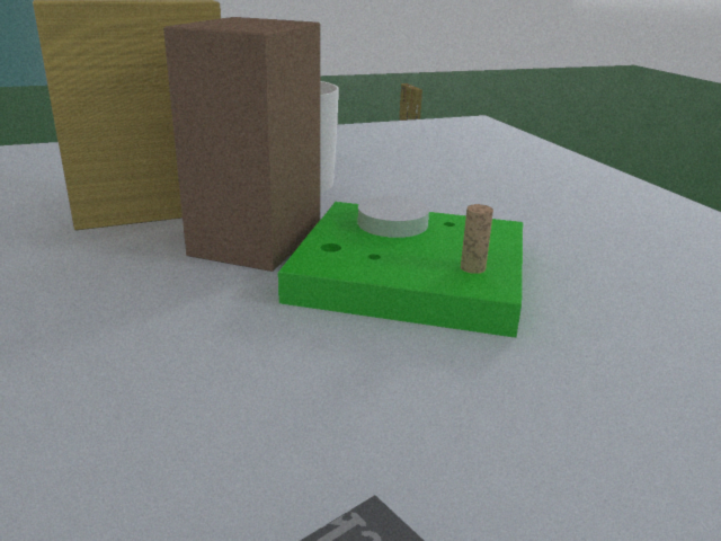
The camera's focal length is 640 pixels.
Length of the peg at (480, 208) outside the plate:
29 millimeters
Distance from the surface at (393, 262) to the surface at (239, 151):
88 millimeters
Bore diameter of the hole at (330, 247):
10 millimeters
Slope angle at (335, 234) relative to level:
0 degrees
